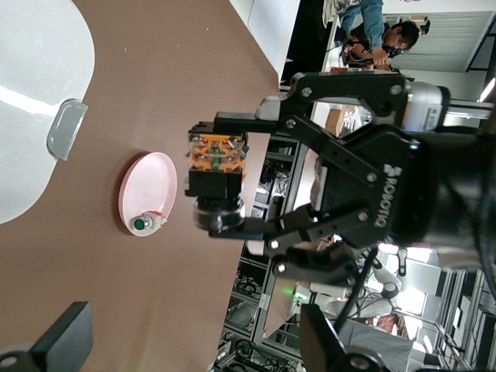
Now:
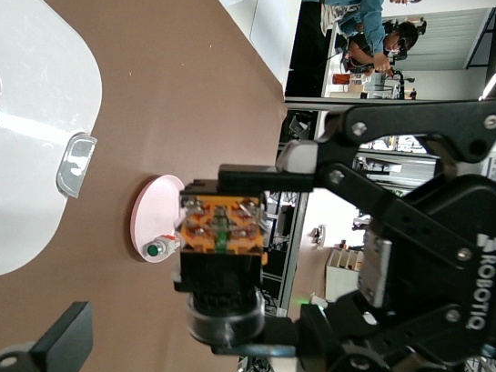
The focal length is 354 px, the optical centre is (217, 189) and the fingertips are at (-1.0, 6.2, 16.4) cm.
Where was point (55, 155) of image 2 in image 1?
[47, 118]
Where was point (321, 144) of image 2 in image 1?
[283, 101]
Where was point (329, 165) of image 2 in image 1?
[287, 116]
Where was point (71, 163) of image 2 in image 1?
[62, 127]
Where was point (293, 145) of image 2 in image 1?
[265, 101]
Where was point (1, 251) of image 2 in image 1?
out of view
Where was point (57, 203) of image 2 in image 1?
[47, 163]
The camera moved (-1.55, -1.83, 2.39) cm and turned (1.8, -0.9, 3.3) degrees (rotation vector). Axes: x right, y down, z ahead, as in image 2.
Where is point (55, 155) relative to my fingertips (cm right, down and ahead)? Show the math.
Match in image 1: (47, 118)
Lens distortion: small, but there's too little parallax to triangulate reliably
Estimated depth: about 32.7 cm
Right of the camera = (x - centre x) * depth / focal length = (55 - 217) * 32.7 / 354 = -15.0 cm
Down from the camera = (y - centre y) * depth / focal length = (155 - 189) * 32.7 / 354 = -3.1 cm
Offset = (right, down, depth) - fingertips = (-15.0, -3.1, 32.7) - (-1.0, 6.2, 16.4) = (-14.0, -9.3, 16.3) cm
Would closing now pinch that exact spot? no
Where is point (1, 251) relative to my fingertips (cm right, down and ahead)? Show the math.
Match in image 1: out of view, so can't triangulate
Estimated depth: about 29.6 cm
Right of the camera: about -18.3 cm
Down from the camera: about 5.3 cm
Offset = (right, down, depth) - fingertips = (-18.3, 5.3, 29.6) - (-1.0, 6.2, 16.4) = (-17.3, -0.9, 13.2) cm
Would closing now pinch that exact spot? no
